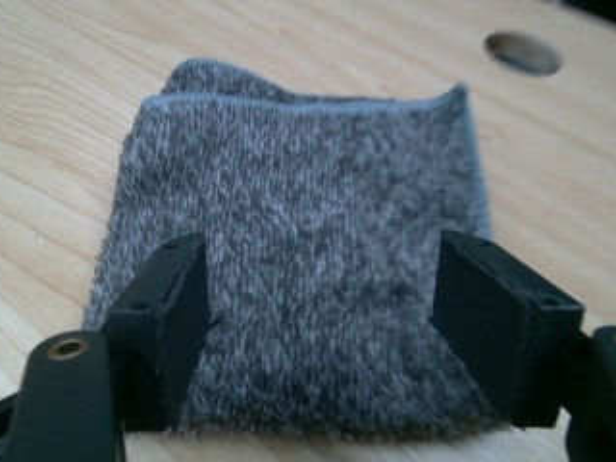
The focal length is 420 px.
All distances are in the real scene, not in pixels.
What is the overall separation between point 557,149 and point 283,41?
166 mm

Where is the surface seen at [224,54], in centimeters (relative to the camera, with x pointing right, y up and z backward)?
(-4.8, 10.2, -23.8)

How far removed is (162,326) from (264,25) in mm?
243

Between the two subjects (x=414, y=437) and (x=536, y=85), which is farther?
(x=536, y=85)

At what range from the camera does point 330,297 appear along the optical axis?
145 millimetres

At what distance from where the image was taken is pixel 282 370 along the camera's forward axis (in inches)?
4.77

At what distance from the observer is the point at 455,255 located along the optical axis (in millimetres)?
93

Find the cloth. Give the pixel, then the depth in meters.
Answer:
(303,193), 0.178 meters

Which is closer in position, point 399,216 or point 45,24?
point 399,216

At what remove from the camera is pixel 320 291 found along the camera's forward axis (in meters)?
0.146

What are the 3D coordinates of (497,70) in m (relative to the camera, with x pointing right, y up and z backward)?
(0.118, 0.100, -0.265)

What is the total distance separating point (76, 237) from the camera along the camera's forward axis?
160 millimetres

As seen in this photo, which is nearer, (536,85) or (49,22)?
(49,22)

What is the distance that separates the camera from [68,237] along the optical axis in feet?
0.522

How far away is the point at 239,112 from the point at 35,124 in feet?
0.317

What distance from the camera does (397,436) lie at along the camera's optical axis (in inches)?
4.87

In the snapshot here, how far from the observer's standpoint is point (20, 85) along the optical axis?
0.665ft
